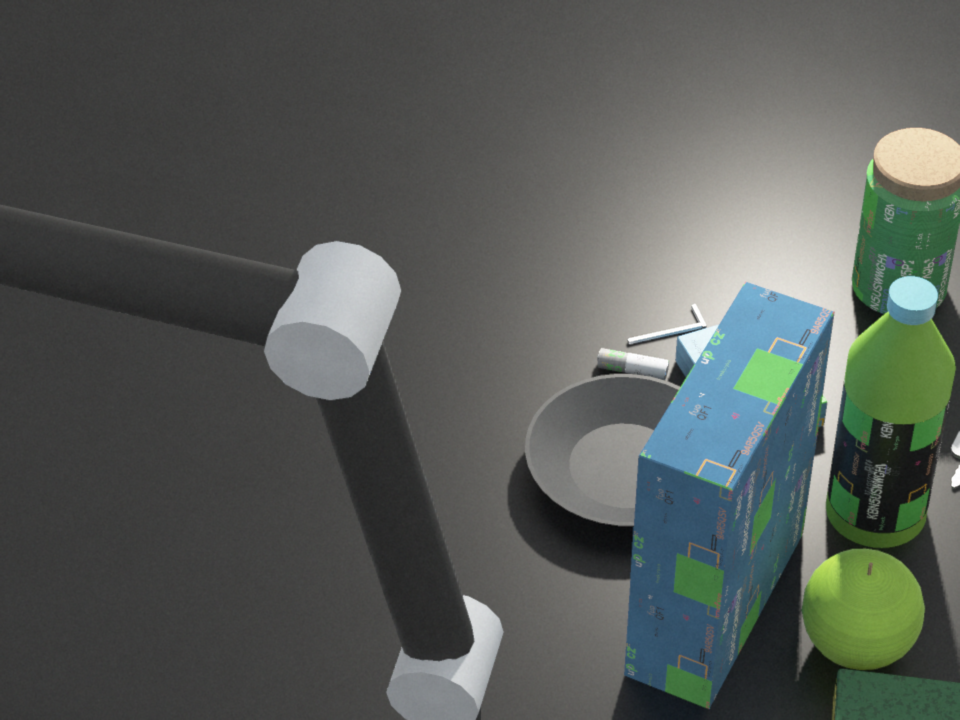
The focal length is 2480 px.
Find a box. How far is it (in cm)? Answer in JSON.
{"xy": [725, 492], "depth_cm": 143.6}
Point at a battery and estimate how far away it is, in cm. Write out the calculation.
Position in the image: (632, 363)
Edges: (597, 357), (667, 370)
Span in the image = sqrt((667 - 597)^2 + (370 - 357)^2) = 71 px
True span: about 5.1 cm
Depth = focal length * true span / span in the image = 2480 * 5.1 / 71 = 178.1 cm
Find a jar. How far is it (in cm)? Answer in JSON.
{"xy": [908, 215], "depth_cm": 175.0}
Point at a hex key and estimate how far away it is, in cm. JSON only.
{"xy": [673, 331], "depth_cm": 181.5}
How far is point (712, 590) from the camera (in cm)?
150.3
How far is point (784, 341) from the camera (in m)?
1.514
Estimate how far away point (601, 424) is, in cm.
175.0
